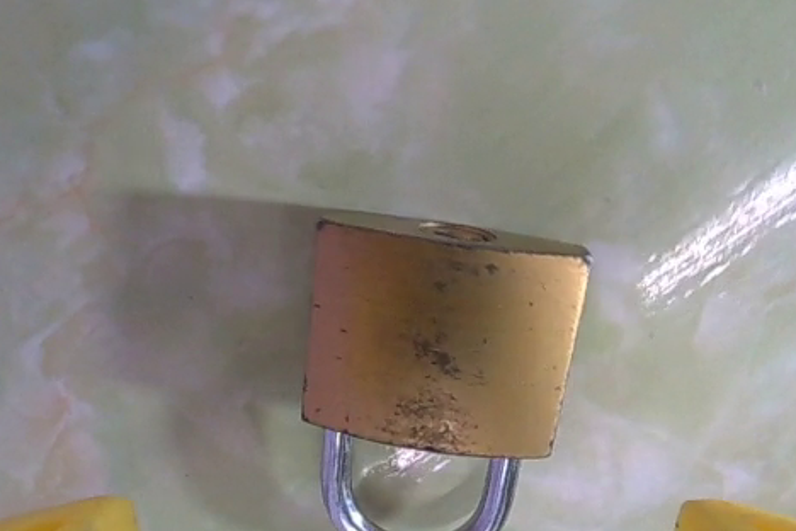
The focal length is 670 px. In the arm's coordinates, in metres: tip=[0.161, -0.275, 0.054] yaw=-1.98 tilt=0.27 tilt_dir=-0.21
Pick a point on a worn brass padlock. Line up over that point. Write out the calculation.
Worn brass padlock: pixel (443, 325)
Spot straight below the gripper: (412, 414)
Offset right in the image ≈ 0.006 m
Offset up in the image ≈ 0.017 m
Image right, in the arm's axes = (cos(yaw), sin(yaw)) = (cos(-1.98), sin(-1.98)) = (-0.398, -0.917)
Image up, in the arm's axes = (-sin(yaw), cos(yaw)) = (0.917, -0.398)
Move = offset right · image right + offset up · image up = 0.006 · (-0.398, -0.917) + 0.017 · (0.917, -0.398) = (0.013, -0.012) m
New position = tip + move = (0.161, -0.275) + (0.013, -0.012) = (0.174, -0.287) m
Length of the move = √(0.013² + (-0.012)²) = 0.018 m
Lined up before moving (within 0.02 m)? 0.018 < 0.02, so yes
